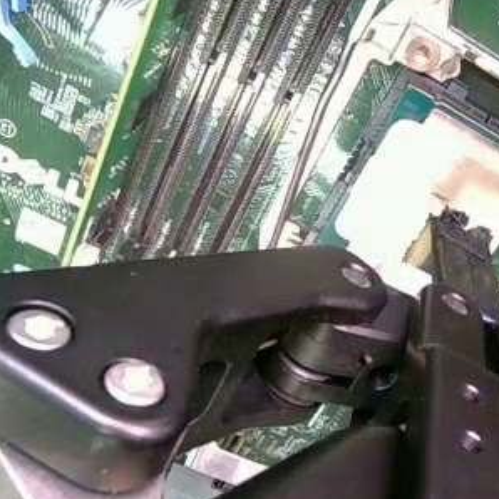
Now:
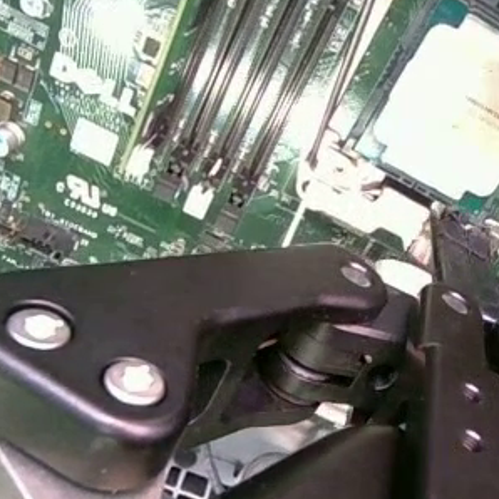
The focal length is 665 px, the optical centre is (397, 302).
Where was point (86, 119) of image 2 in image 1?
[30, 209]
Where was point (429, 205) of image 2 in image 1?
hidden
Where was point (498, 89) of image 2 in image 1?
[467, 184]
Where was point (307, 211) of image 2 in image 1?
hidden
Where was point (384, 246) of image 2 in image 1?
hidden
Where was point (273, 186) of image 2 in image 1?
hidden
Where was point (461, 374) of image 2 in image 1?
on the gripper
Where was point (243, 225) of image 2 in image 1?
hidden
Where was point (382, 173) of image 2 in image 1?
hidden
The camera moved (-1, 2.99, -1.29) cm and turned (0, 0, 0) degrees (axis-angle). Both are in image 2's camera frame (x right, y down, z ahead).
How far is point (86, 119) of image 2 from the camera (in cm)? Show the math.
Match in image 1: (30, 209)
Lens distortion: small
Without the rotation = (30, 209) rotated by (0, 0, 0) degrees = (30, 209)
Disparity in y = 209 - 119 = 90 px
Pixels from centre = 209 - 302 = -93 px
Depth = (focal length · move down - pixels from centre · move ahead) / disparity = (665 · 2.99 - (-93) · (-1.29)) / 90 = (1988.35 - 119.97) / 90 = 1868.38 / 90 = 20.8 cm
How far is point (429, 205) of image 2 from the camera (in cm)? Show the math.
Match in image 1: hidden, so can't triangulate
Depth by eye ≈ 21.4 cm
